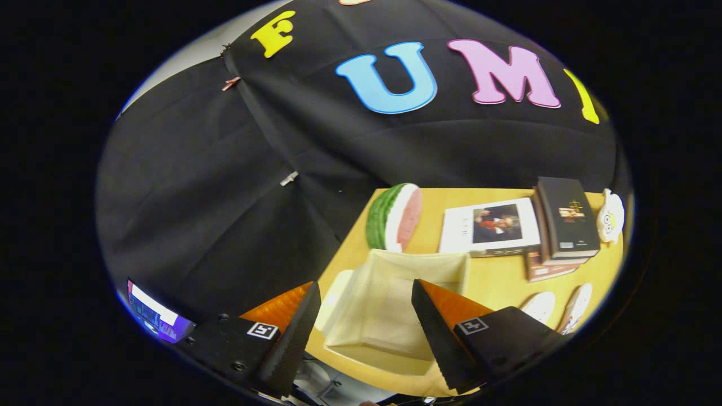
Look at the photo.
I'm trying to figure out how much farther back the point at 216,273 is than the yellow table @ 496,281. Any idea? No need to be exact. Tell me briefly.
Around 274 millimetres, I think.
I'm trying to figure out how much farther back the point at 219,290 is than the point at 415,88. Any idea? No need to be exact. Tell me briefly.
Around 107 millimetres, I think.
I'm trying to figure out how much farther back the point at 331,124 is than the cream storage box @ 384,304. Any idea? No need to be exact. Tell me briefly.
Around 302 millimetres, I think.
Compute the depth of the point at 467,167 in camera coordinates. No need to be exact. Answer in a sentence.
The camera is 686 millimetres from the point at 467,167.
What's the z-distance of the point at 255,88 from the camera? No need to be exact. Answer in a sentence.
It's roughly 625 millimetres from the lens.
